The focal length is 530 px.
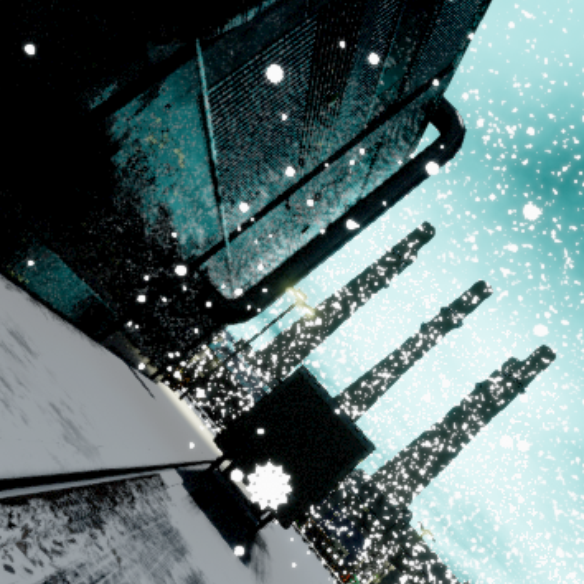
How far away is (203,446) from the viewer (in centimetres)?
2177

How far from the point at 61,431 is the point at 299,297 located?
27.6 m

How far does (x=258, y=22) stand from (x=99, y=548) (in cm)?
855

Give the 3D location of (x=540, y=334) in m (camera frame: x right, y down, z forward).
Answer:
(3.01, 0.54, 6.59)

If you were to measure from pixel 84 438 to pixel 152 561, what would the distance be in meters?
1.72

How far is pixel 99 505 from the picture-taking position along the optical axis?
5.62 metres

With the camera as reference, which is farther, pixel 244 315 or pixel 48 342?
pixel 244 315

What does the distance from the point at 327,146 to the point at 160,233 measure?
6334mm

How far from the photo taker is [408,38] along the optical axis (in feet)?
50.3

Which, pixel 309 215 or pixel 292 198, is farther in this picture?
pixel 309 215

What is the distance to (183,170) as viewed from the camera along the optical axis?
1185 centimetres

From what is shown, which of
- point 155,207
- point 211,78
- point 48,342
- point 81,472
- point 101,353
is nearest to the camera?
point 81,472

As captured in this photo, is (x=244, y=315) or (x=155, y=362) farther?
(x=155, y=362)

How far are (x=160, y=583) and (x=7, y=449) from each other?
2878mm

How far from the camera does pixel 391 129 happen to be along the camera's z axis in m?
20.1

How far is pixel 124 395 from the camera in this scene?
1213cm

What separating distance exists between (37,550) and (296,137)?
1264cm

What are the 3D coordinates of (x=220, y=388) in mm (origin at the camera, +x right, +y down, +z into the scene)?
(-9976, 13355, 70758)

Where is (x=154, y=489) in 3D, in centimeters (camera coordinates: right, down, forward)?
(-235, 336, 857)

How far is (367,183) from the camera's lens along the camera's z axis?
77.0 feet

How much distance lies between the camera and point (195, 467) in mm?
15714

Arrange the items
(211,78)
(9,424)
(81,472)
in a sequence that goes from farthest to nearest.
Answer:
(211,78)
(81,472)
(9,424)

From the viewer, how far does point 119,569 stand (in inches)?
196
